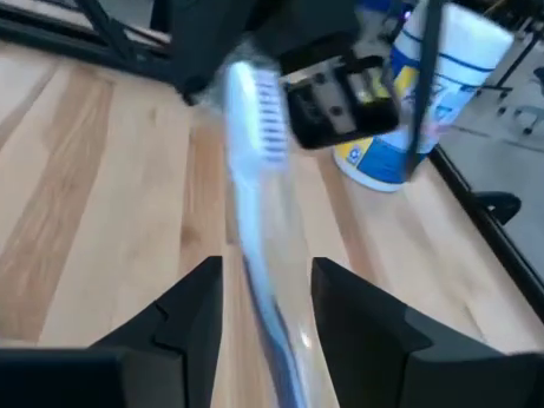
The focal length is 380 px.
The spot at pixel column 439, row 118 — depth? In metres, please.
0.46 metres
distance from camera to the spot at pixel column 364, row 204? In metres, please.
0.49 metres
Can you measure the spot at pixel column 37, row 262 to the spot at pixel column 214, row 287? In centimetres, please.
25 centimetres
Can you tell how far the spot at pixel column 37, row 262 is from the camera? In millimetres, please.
273 millimetres
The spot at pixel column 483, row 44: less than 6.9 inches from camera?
No
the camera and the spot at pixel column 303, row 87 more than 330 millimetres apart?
No
